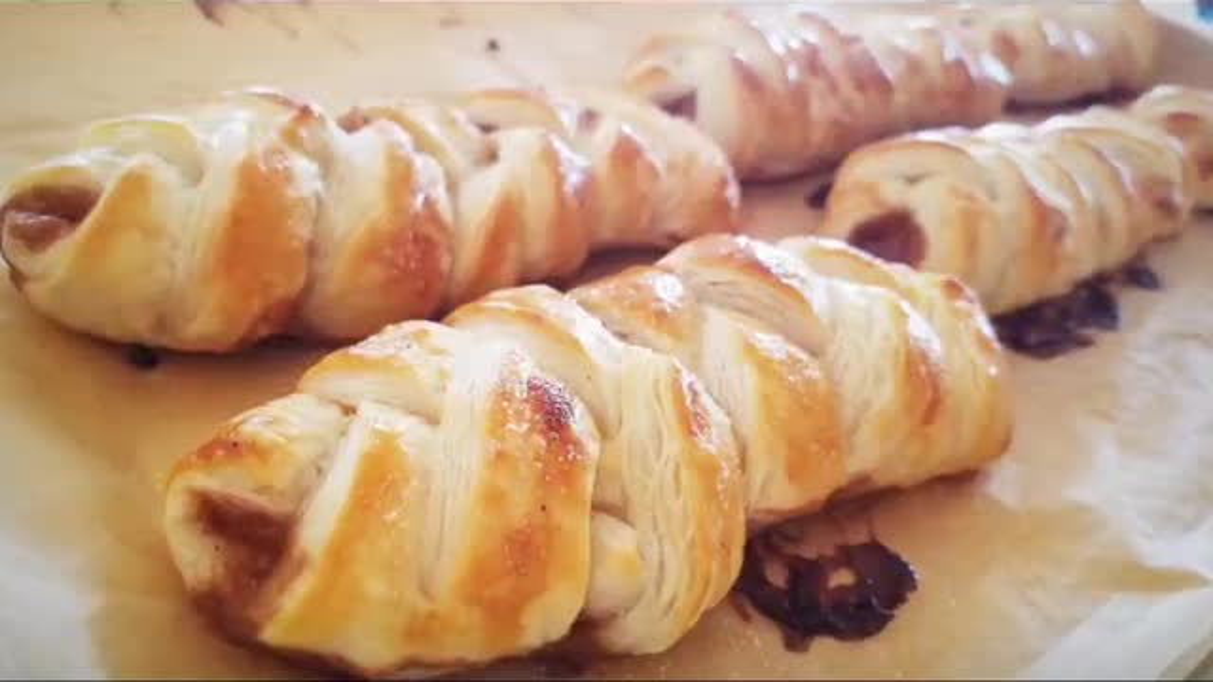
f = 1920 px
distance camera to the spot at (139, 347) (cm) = 40.4
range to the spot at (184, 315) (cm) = 39.5
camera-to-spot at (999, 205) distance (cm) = 44.8
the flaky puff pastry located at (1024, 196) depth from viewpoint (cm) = 44.7
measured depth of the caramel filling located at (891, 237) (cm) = 45.5
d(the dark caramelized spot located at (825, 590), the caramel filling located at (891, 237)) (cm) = 11.0
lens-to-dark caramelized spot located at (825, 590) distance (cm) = 37.8
